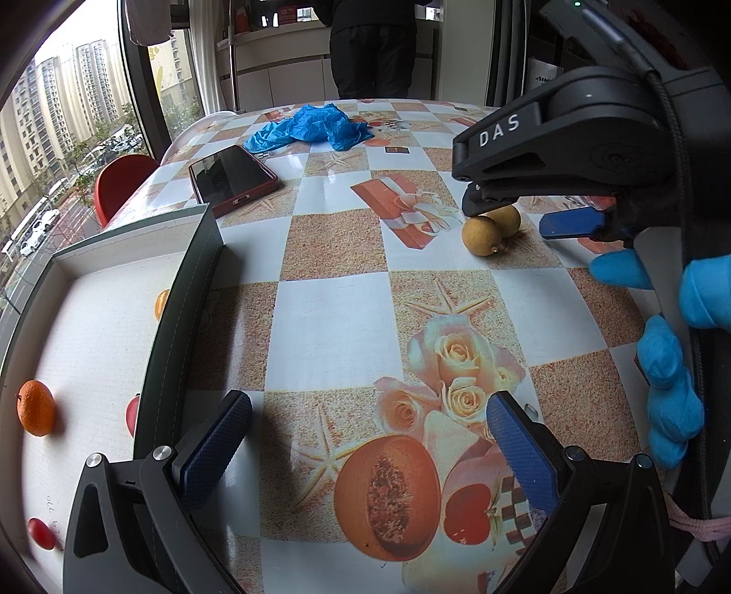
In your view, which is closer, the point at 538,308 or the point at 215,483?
the point at 215,483

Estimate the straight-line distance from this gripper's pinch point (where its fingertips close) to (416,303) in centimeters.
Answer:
4.9

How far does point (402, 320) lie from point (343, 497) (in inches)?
3.40

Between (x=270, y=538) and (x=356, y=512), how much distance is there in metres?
0.037

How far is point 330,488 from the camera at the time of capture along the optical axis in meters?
0.093

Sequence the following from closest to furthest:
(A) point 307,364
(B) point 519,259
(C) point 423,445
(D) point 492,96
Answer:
(C) point 423,445 < (A) point 307,364 < (B) point 519,259 < (D) point 492,96

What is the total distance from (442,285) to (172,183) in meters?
0.334

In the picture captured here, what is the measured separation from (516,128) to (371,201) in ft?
0.492

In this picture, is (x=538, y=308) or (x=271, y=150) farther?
(x=271, y=150)

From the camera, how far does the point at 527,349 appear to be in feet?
0.418

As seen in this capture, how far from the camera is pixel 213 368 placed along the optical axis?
12.4cm

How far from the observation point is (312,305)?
0.146 m

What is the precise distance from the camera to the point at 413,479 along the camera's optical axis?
9.5 centimetres

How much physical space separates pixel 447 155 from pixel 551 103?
0.247m

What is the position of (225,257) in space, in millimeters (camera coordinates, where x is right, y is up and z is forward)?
(-98, 37, 172)

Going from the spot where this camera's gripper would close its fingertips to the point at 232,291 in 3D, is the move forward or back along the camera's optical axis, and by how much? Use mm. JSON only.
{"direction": "forward", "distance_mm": 23}

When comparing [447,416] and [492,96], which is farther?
[492,96]

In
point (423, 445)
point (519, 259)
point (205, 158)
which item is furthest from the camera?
point (205, 158)

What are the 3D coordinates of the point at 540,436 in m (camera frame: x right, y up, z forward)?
(0.055, -0.039, 0.072)

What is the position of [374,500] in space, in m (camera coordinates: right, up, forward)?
(0.002, -0.071, 0.091)

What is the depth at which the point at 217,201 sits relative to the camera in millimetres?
203

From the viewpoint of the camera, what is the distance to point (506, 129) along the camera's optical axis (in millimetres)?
66

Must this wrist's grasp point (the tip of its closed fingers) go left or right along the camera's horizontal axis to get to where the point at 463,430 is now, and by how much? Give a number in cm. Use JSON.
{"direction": "right", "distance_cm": 4.0}

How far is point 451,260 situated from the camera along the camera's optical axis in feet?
0.539

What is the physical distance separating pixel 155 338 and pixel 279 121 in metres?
0.439

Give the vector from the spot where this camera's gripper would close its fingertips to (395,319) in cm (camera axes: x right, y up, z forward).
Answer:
(1.4, 3.2, 0.9)

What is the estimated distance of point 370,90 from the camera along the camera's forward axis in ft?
3.209
